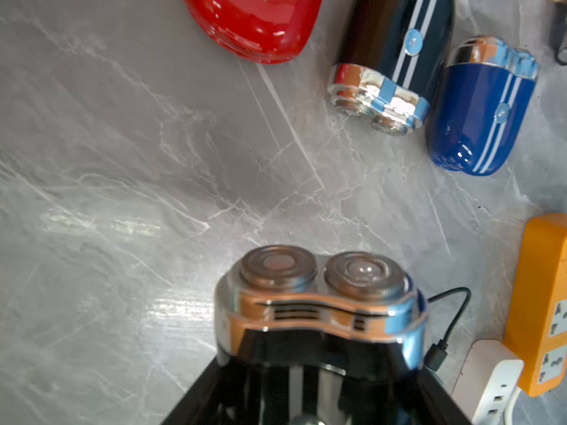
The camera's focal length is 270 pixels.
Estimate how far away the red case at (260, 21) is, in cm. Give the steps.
True size ≈ 4.9 cm
Edge pixels: (195, 21), (316, 21)
Apparent size = 316 − 195 = 121 px
Depth = focal length × true size ÷ apparent size = 270 × 4.9 ÷ 121 = 10.9 cm
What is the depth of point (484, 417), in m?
0.24
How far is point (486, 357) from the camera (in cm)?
23.7
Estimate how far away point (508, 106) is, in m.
0.15
